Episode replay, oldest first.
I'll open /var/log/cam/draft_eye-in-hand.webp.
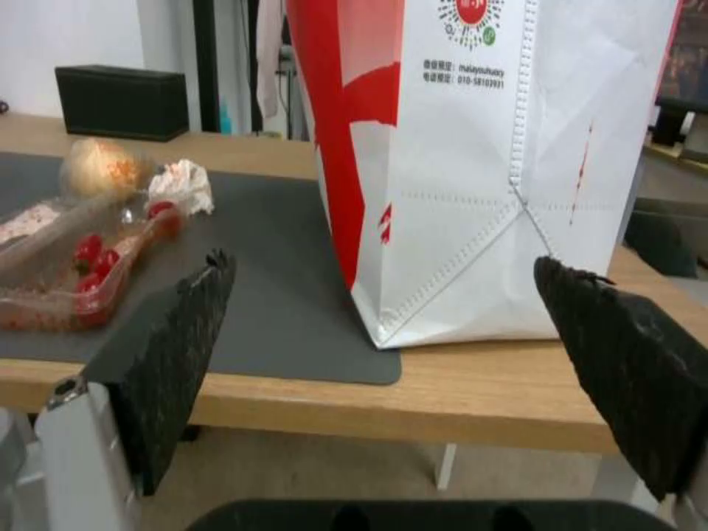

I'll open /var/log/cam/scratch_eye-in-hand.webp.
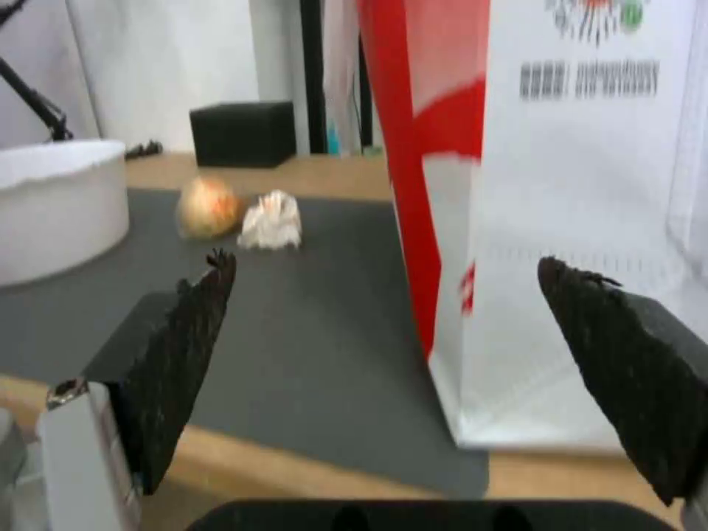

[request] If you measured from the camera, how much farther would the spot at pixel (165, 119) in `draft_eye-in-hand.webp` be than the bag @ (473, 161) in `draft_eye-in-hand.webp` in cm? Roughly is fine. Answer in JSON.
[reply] {"result_cm": 49}
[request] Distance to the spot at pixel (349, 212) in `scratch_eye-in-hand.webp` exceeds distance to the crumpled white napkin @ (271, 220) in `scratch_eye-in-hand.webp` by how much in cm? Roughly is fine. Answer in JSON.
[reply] {"result_cm": 8}
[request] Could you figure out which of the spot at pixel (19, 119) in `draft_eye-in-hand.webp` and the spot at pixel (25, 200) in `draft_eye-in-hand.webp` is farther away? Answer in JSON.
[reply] {"result": "spot at pixel (19, 119) in `draft_eye-in-hand.webp`"}
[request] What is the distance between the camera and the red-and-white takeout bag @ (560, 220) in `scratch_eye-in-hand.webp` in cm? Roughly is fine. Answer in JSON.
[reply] {"result_cm": 18}
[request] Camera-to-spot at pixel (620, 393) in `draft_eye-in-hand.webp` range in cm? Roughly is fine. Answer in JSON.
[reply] {"result_cm": 9}
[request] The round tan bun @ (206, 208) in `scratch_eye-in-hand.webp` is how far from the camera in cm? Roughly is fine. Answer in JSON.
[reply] {"result_cm": 49}
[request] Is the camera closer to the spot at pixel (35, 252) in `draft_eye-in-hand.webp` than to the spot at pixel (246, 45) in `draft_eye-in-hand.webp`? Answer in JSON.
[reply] {"result": true}
